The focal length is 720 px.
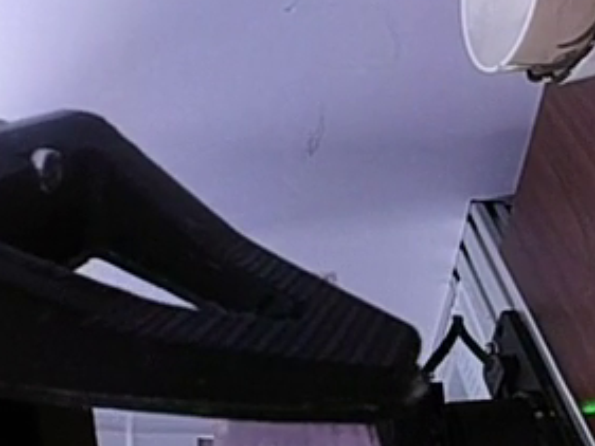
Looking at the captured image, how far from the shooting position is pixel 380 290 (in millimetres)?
644

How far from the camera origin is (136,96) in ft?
1.707

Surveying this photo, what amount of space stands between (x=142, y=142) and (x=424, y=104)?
0.217m

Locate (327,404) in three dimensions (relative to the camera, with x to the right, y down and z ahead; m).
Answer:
(0.003, 0.021, 0.080)

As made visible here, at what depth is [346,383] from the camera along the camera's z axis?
8.0cm

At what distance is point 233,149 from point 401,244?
0.557 ft

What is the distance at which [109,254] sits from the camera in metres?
0.120

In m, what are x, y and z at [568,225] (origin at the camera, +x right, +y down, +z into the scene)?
(0.165, 0.003, 0.419)

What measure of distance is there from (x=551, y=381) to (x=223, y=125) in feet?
0.978

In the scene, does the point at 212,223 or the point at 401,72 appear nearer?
the point at 212,223

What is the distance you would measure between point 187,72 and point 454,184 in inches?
9.18

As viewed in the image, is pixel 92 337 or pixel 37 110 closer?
pixel 92 337

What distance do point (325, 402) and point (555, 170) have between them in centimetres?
39.8

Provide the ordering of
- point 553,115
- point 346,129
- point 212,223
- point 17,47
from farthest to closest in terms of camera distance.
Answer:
point 346,129, point 17,47, point 553,115, point 212,223

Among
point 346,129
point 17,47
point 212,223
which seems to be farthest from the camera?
point 346,129

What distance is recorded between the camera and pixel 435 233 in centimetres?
60.9

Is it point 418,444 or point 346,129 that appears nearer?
point 418,444

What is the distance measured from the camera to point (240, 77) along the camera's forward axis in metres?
0.515

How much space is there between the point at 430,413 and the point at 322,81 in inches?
9.90

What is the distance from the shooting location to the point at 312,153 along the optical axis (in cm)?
55.6

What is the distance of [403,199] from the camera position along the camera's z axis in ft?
1.924

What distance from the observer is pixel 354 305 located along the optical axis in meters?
0.095

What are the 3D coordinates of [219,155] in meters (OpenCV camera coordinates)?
(-0.061, -0.052, 0.554)
